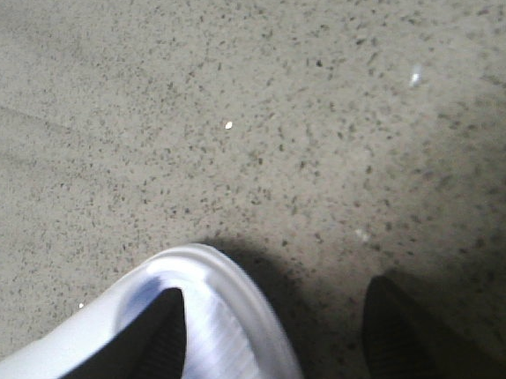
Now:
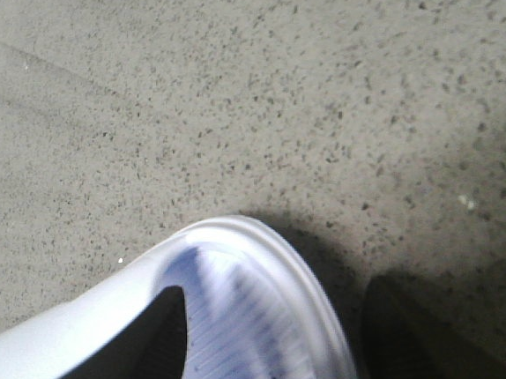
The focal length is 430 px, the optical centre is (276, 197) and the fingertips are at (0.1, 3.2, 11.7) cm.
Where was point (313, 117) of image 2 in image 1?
[239, 164]
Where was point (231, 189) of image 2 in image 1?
[174, 232]
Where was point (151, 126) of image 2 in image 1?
[102, 176]
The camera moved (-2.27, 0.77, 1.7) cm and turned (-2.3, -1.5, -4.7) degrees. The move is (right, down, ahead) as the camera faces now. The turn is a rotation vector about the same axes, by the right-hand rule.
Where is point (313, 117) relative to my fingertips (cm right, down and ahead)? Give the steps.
Same point in image 1: (239, 164)
Lens distortion: small
Corrected for the turn = (239, 164) rotated by (2.3, 1.5, 4.7) degrees = (254, 144)
Parallax in x = 254 - 313 = -59 px
Pixels from centre = 254 - 276 = -22 px
Depth = (focal length * move right - pixels from centre * move ahead) / parallax = (430 * (-2.27) - (-22) * 1.7) / (-59) = (-976.1 - (-37.4)) / (-59) = -938.7 / (-59) = 15.9 cm
Right of the camera = (x - centre x) * depth / focal length = (313 - 276) * 15.9 / 430 = 1.4 cm
Down from the camera = (y - centre y) * depth / focal length = (117 - 197) * 15.9 / 430 = -3.0 cm
From the fingertips = (right, down, depth) - fingertips = (1.4, -3.0, 15.9) - (0.1, 3.2, 11.7) = (1.3, -6.2, 4.2) cm
Between the fingers? no
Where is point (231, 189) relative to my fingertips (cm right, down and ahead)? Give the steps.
Same point in image 1: (174, 232)
Lens distortion: small
Corrected for the turn = (174, 232) rotated by (2.3, 1.5, 4.7) degrees = (184, 207)
Parallax in x = 184 - 231 = -47 px
Pixels from centre = 184 - 276 = -92 px
Depth = (focal length * move right - pixels from centre * move ahead) / parallax = (430 * (-2.27) - (-92) * 1.7) / (-47) = (-976.1 - (-156.4)) / (-47) = -819.7 / (-47) = 17.4 cm
Right of the camera = (x - centre x) * depth / focal length = (231 - 276) * 17.4 / 430 = -1.8 cm
Down from the camera = (y - centre y) * depth / focal length = (189 - 197) * 17.4 / 430 = -0.3 cm
From the fingertips = (right, down, depth) - fingertips = (-1.8, -0.3, 17.4) - (0.1, 3.2, 11.7) = (-1.9, -3.5, 5.7) cm
Between the fingers? no
